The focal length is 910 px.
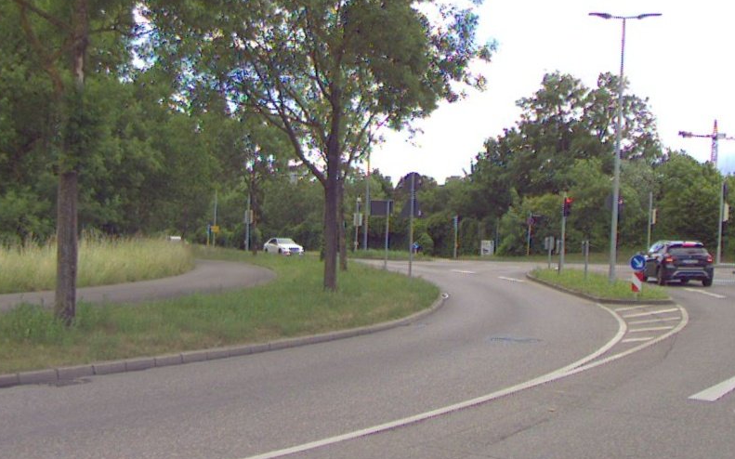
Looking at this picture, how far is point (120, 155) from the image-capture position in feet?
139

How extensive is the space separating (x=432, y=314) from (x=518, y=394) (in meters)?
10.1

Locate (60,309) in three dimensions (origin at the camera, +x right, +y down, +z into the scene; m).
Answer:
(-4.14, 1.04, 11.91)

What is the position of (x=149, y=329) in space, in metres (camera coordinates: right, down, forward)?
(-3.01, 1.32, 12.27)

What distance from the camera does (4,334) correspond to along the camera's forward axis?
10.8m

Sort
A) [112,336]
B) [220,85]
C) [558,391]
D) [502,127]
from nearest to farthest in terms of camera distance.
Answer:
1. [558,391]
2. [112,336]
3. [220,85]
4. [502,127]

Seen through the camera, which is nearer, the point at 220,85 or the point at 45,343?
the point at 45,343

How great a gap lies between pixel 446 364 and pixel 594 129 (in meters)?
64.8

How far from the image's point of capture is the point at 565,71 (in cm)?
7355

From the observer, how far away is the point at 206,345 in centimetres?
1203

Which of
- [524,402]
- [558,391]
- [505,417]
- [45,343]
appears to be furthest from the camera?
[45,343]

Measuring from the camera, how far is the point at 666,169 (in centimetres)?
6516

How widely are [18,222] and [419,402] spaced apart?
34782 mm

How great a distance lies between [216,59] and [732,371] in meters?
13.6

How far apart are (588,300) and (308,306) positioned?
33.6 feet

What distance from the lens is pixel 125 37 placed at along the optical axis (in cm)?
1564

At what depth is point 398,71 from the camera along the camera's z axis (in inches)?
778

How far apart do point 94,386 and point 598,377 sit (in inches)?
220

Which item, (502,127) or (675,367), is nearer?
(675,367)

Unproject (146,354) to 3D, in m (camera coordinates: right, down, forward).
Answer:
(-2.73, 1.48, 11.01)

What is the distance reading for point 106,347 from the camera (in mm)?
10761

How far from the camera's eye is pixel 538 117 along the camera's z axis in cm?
7450

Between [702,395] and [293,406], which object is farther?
[702,395]
